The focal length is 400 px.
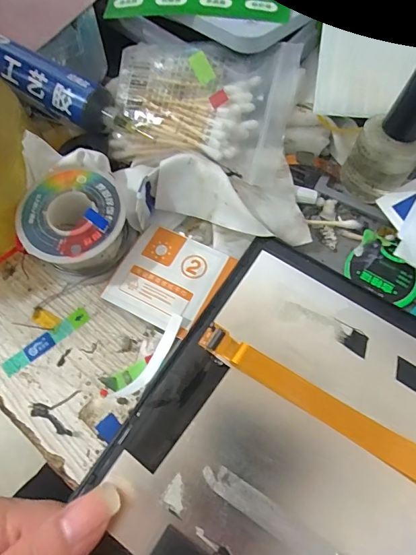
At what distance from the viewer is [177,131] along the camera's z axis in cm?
20.8

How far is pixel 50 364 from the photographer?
199 mm

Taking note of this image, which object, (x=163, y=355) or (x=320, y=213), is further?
(x=320, y=213)

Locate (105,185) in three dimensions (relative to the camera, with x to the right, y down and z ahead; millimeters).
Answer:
(-52, -47, 201)

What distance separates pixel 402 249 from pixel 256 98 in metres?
0.109

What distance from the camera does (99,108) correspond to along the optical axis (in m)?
0.214

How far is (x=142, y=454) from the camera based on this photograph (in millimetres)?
166

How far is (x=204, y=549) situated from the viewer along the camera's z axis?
0.154 metres

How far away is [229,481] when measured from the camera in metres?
0.162

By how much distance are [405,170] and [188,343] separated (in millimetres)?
140

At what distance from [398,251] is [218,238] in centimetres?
9.0

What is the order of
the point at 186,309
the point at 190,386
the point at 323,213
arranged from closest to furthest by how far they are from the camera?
the point at 190,386
the point at 186,309
the point at 323,213

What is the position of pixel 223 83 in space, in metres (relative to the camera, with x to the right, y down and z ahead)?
(0.008, -0.101, 0.207)

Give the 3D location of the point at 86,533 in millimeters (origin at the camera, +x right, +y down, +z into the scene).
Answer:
(-44, 93, 144)

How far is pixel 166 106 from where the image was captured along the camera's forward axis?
0.215 meters

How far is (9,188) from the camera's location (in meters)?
0.196

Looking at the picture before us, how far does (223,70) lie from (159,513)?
0.211 meters

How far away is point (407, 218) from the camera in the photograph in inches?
7.99

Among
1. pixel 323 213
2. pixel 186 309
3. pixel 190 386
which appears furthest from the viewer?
pixel 323 213

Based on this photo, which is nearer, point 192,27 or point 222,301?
point 222,301

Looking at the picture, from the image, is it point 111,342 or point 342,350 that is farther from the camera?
point 111,342

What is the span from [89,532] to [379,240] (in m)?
0.187

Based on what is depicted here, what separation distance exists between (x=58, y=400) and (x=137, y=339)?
47 mm
